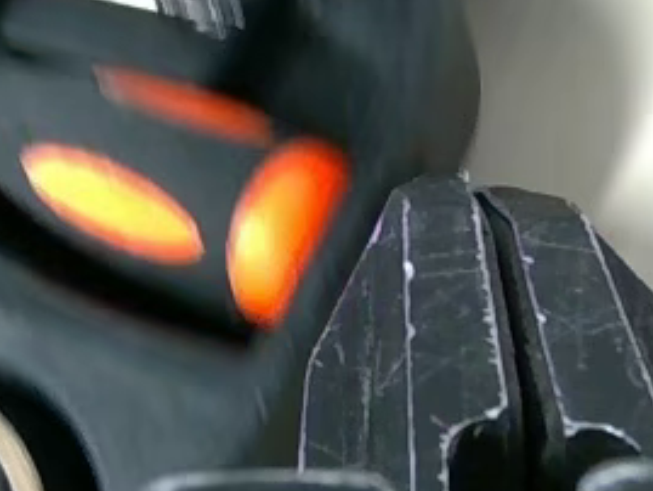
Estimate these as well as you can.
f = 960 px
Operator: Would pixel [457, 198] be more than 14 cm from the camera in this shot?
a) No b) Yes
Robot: a
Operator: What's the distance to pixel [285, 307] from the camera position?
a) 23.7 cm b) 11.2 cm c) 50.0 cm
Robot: b
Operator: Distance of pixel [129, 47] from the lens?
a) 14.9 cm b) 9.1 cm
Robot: a
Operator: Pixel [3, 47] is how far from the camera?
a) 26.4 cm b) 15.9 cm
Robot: b
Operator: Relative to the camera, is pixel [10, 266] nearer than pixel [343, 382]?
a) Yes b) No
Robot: b
